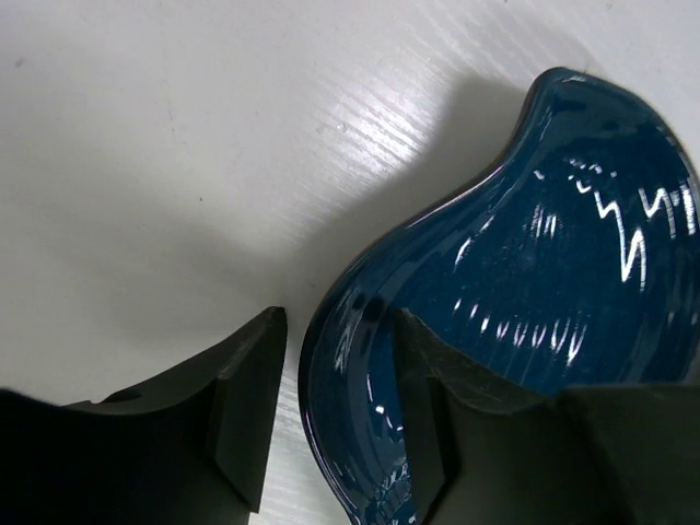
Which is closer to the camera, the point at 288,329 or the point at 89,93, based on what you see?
the point at 89,93

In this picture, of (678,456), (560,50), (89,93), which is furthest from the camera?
(560,50)

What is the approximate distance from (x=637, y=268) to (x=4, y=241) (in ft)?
0.695

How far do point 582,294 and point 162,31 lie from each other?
165 mm

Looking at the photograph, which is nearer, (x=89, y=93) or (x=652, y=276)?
(x=89, y=93)

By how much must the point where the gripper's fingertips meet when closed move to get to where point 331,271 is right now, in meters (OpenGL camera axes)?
(-0.002, 0.015, -0.001)

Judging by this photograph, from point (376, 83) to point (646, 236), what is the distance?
0.113 metres

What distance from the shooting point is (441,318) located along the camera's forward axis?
0.496 feet

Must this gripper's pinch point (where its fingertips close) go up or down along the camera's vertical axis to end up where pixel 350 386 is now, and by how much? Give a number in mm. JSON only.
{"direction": "down", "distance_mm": 24}

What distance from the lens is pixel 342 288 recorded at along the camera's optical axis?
137 millimetres

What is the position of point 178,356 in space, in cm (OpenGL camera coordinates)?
(-5.9, -2.9, -14.4)

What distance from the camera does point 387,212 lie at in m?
0.150

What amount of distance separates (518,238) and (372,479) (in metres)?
0.101

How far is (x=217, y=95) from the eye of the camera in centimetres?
12.5

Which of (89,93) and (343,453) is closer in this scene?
(89,93)

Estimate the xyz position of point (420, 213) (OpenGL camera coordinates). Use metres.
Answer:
(0.022, 0.018, -0.137)

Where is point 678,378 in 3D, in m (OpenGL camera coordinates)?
(0.132, -0.045, -0.171)

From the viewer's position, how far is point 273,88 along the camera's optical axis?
129 millimetres

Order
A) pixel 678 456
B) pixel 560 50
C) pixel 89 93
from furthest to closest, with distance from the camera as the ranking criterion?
pixel 560 50 → pixel 89 93 → pixel 678 456

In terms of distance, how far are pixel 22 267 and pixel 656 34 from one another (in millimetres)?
230

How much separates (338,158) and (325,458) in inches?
4.07

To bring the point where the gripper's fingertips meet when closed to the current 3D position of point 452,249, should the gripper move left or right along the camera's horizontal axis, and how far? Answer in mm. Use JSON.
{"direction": "right", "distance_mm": 39}

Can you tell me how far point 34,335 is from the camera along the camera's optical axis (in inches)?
5.11

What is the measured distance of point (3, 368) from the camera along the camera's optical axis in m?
0.130

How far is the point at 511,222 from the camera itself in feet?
0.478

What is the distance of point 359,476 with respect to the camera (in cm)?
15.3

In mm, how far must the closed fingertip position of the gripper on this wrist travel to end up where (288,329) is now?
18
